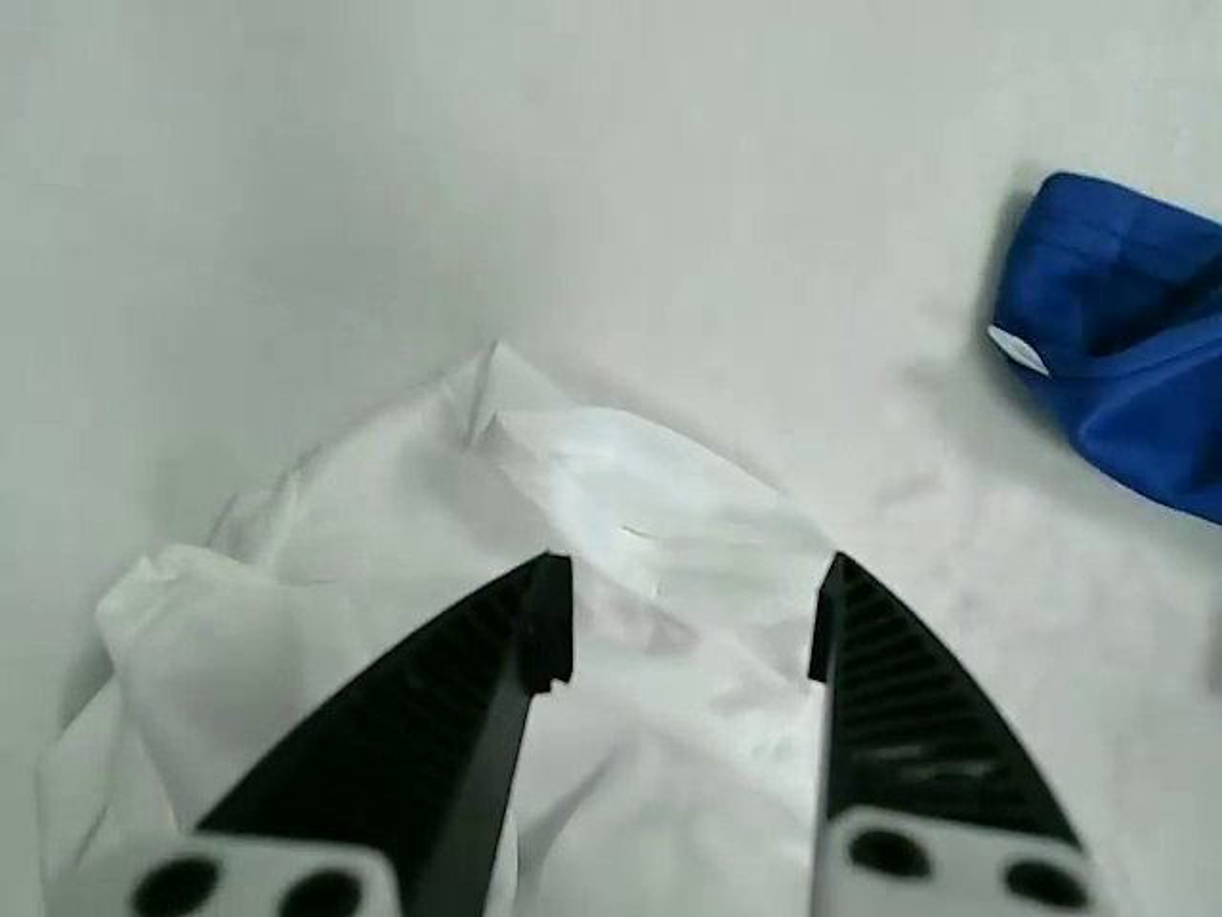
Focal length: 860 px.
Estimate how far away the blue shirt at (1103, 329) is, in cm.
22.2
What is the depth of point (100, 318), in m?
0.281
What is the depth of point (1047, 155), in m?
0.237
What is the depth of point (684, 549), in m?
0.241
